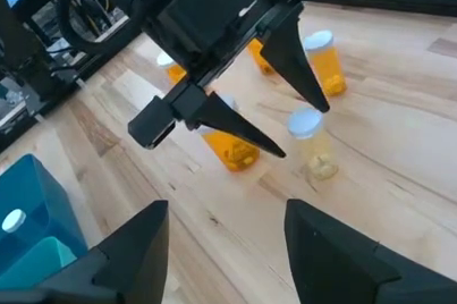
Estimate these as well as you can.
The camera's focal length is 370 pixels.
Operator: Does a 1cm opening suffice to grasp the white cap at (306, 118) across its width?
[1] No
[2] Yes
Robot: [1]
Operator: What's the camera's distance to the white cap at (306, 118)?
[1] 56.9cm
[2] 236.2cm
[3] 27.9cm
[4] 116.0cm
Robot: [3]
